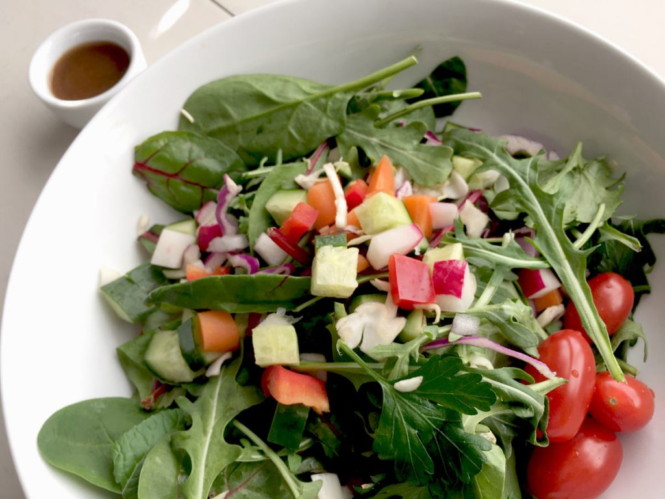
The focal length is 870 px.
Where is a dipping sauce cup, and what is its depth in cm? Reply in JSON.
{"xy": [84, 67], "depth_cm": 37.4}
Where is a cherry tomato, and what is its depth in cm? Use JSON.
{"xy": [578, 385], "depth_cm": 30.0}
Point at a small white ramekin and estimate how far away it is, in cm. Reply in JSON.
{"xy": [70, 41], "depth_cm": 37.4}
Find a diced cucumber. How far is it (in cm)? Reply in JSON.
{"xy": [134, 292], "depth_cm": 32.2}
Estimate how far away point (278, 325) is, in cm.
29.9
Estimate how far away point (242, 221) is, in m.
0.33
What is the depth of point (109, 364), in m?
0.32
